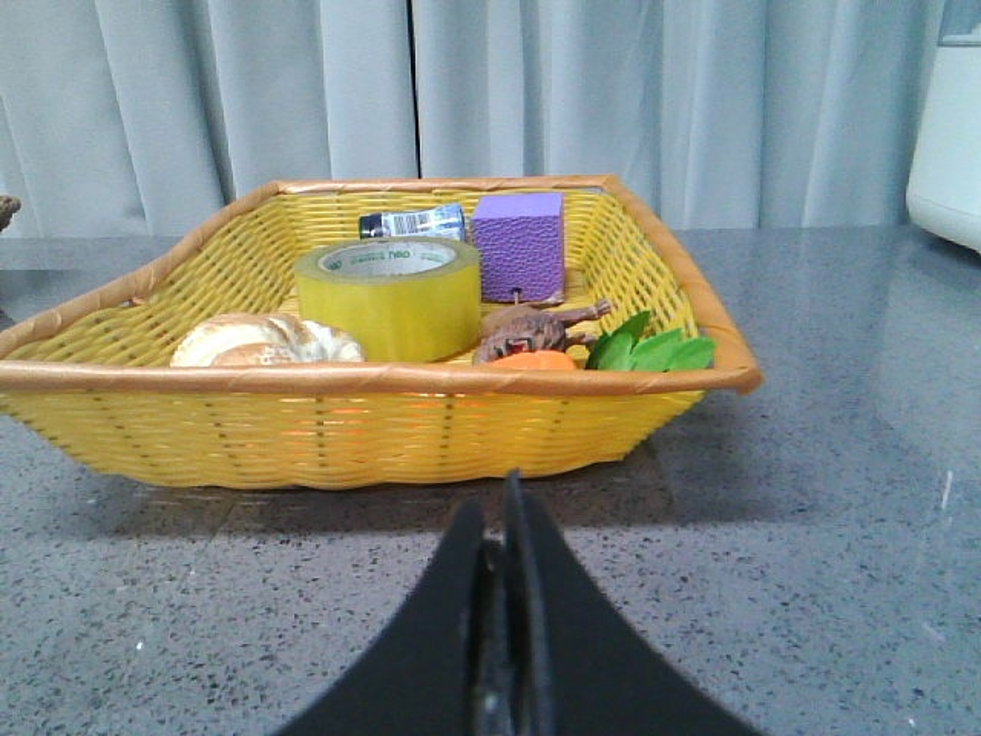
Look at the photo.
Is 600 mm more than the distance from the fingertips to the tape located at (387,296)?
Answer:
yes
how much left or right till im lined up with the yellow basket located at (370,422)
Answer:
45 mm to the left
would 100 mm of forward travel leave the gripper short of the yellow basket located at (370,422)
Answer:
yes
